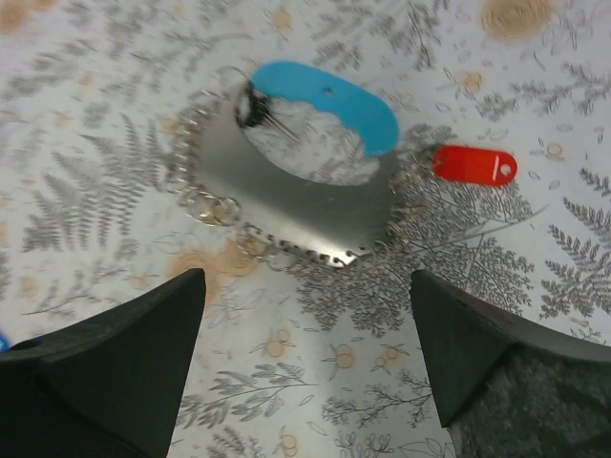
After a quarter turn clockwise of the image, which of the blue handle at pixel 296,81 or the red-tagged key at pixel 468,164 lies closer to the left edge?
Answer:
The red-tagged key
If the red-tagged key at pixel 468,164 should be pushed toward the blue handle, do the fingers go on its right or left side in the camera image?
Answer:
Right
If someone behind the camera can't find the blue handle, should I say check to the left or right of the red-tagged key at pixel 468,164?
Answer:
Left
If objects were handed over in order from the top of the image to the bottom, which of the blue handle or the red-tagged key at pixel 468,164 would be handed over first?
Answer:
The blue handle
